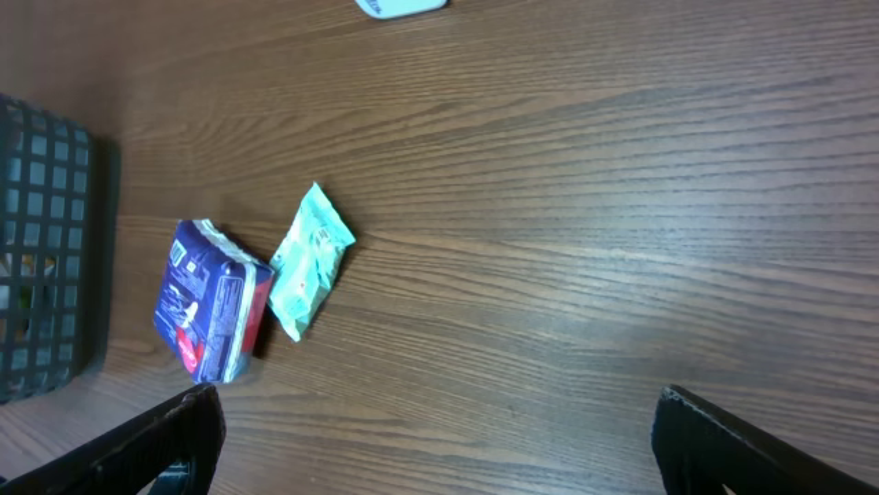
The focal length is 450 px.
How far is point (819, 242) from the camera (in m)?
0.274
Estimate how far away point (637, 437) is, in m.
0.309
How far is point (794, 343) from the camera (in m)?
0.275
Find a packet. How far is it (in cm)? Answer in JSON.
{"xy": [306, 259], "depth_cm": 42.1}
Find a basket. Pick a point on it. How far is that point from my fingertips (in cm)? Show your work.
Where the fingertips would meet: pixel (434, 409), depth ≈ 9.5 cm
Basket: pixel (59, 178), depth ≈ 54.4 cm
Ahead = object depth − fingertip depth = 54.4 − 9.5 = 44.9 cm
Right of the fingertips ≈ -46.4 cm
Down from the fingertips ≈ -11.8 cm
Distance = √(ahead² + right² + down²) = √(44.9² + (-46.4)² + (-11.8)²) = 65.6 cm
